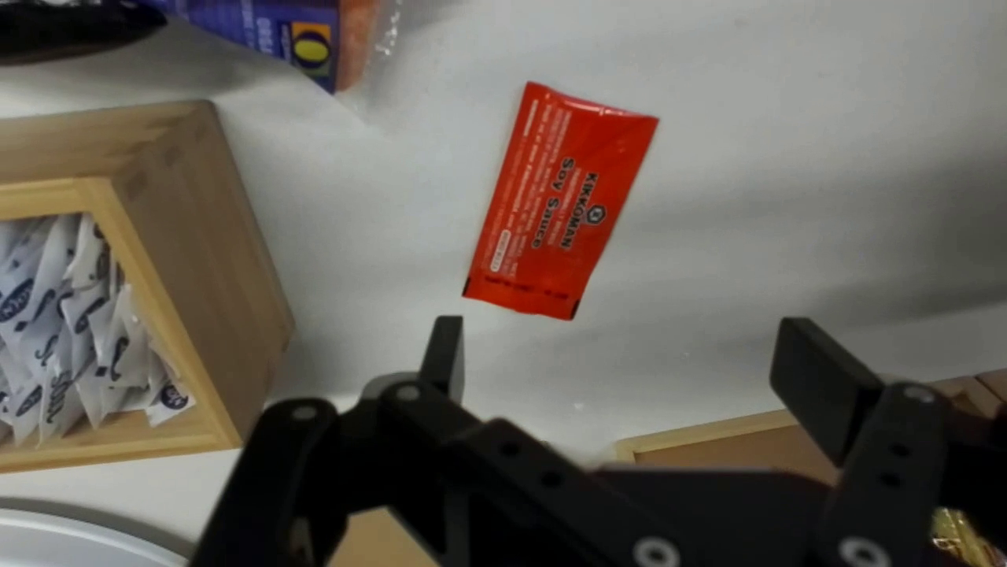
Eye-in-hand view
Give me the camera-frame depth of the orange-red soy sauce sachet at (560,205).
20.0 cm
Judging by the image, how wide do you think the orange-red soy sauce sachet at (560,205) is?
4.5 cm
